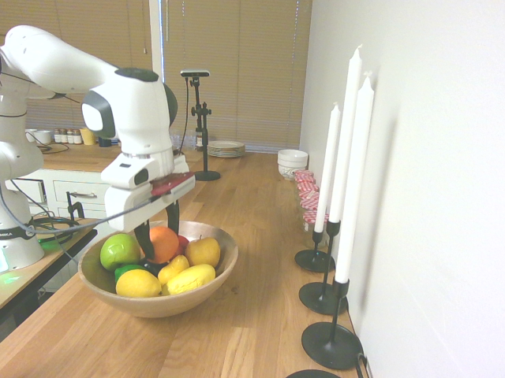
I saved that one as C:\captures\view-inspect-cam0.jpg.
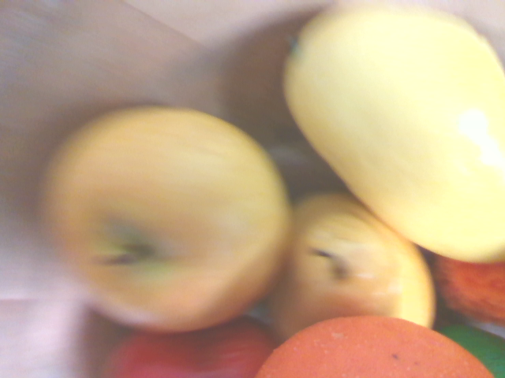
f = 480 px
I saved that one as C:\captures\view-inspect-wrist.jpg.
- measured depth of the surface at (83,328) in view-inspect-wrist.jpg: 21.4 cm
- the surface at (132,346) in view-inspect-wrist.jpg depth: 19.7 cm
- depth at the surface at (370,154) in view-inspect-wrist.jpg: 16.5 cm
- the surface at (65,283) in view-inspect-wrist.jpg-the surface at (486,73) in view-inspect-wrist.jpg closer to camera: the surface at (486,73) in view-inspect-wrist.jpg
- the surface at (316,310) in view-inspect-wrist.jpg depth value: 18.2 cm
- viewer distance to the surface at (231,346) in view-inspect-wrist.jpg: 19.1 cm
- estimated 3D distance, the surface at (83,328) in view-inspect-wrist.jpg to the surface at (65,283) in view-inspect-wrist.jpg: 2.4 cm
